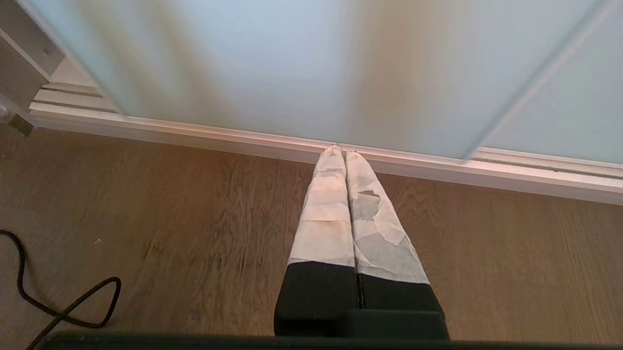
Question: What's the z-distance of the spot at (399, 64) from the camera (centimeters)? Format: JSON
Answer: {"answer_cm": 51.0}

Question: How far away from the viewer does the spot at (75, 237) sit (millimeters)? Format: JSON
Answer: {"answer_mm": 717}

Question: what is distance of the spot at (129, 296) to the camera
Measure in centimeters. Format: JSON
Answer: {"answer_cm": 66.7}

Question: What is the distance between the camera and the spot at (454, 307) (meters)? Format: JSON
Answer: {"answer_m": 0.672}

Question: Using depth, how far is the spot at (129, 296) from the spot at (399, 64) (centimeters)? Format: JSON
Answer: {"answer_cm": 71.3}

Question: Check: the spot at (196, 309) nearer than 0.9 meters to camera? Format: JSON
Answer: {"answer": true}

